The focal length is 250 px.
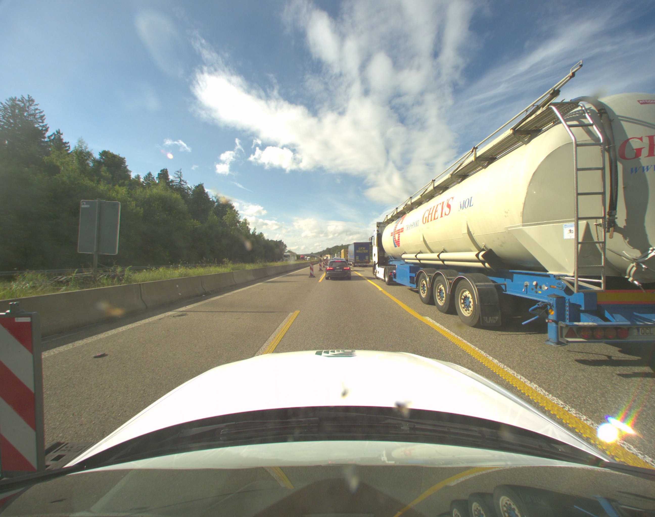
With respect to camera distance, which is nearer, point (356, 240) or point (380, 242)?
point (380, 242)

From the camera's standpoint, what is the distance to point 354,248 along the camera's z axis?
38906 mm

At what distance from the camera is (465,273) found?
6.55 meters

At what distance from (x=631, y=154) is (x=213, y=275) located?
1371cm

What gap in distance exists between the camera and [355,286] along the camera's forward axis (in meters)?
13.0

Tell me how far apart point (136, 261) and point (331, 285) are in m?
34.8

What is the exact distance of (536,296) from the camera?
4254mm

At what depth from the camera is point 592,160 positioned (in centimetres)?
308

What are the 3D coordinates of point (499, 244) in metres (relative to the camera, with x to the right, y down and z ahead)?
(3.18, -0.24, 4.66)

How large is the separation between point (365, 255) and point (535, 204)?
35.9 meters

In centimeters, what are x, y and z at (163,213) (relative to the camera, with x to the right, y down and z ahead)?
(-2644, -671, 3834)

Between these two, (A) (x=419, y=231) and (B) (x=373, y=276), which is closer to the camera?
(A) (x=419, y=231)

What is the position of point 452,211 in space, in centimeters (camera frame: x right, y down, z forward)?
(287, -107, 583)

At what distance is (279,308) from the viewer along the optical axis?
753 centimetres

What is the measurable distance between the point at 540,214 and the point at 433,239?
3.70 meters

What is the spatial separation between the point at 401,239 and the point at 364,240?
95.0ft

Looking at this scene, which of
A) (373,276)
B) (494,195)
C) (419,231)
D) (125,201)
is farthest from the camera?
(125,201)

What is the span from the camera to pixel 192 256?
46668mm

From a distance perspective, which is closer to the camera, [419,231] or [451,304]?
[451,304]

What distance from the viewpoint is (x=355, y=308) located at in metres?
7.45

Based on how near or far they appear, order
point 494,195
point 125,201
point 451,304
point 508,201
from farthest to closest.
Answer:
point 125,201 > point 451,304 > point 494,195 > point 508,201

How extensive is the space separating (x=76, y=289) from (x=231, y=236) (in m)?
65.5

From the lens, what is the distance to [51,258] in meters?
23.8
